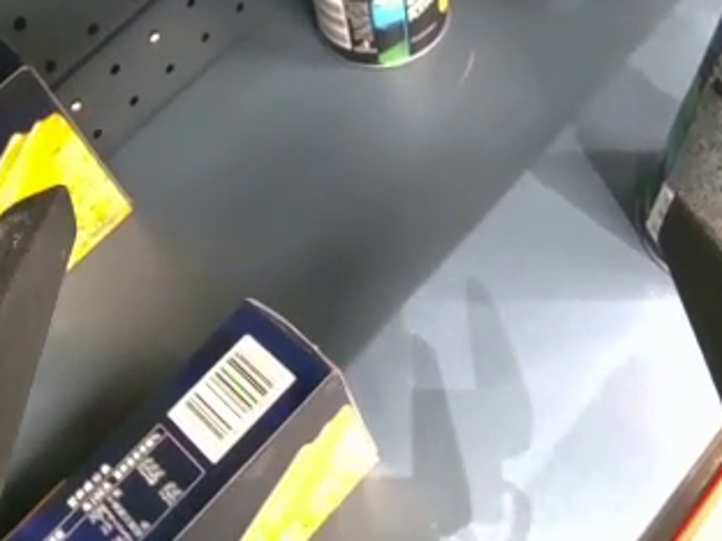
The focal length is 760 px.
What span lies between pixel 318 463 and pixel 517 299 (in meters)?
0.125

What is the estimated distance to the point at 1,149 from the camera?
289 mm

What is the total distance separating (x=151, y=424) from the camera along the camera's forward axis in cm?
20.7

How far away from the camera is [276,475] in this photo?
0.221 metres

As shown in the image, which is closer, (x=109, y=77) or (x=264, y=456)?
(x=264, y=456)

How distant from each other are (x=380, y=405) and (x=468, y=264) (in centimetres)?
7.4

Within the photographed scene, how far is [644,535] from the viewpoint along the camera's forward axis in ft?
0.927

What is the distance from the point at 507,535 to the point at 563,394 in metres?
0.059

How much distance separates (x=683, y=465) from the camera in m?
0.292

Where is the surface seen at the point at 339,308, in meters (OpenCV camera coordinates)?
(-0.010, 0.017, 0.331)

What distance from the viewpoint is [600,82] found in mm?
373

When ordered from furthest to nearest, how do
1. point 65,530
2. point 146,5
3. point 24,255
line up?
point 146,5 > point 65,530 > point 24,255

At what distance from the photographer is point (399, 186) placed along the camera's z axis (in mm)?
356

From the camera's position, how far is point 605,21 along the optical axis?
389 millimetres

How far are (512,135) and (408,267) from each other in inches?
3.32

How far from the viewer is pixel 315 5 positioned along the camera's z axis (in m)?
0.368

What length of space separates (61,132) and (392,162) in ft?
0.492

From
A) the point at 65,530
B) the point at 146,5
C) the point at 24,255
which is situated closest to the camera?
the point at 24,255

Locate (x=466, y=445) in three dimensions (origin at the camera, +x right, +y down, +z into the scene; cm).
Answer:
(4.1, 6.8, 30.1)

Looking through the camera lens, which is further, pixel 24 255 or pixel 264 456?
pixel 264 456

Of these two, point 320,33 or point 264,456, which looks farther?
point 320,33

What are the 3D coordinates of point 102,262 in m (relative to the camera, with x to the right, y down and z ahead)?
(-0.123, -0.004, 0.353)

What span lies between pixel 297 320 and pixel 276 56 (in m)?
0.153
